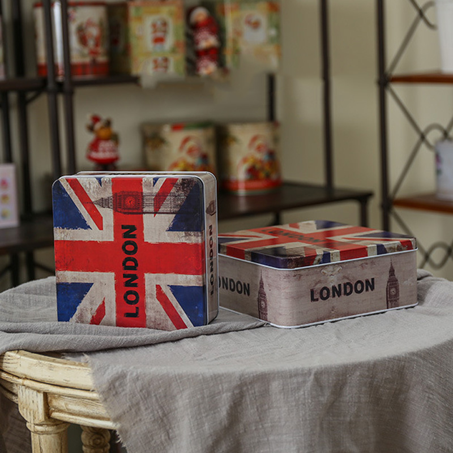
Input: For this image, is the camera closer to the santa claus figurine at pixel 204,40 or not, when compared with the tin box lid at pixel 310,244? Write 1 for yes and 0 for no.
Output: 0
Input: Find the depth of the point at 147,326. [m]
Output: 1.472 m
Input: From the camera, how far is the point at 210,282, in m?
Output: 1.465 m
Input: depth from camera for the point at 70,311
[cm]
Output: 148.0 cm
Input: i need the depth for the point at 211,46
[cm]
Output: 279.9 cm
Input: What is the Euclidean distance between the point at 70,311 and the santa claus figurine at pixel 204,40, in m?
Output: 1.422 m
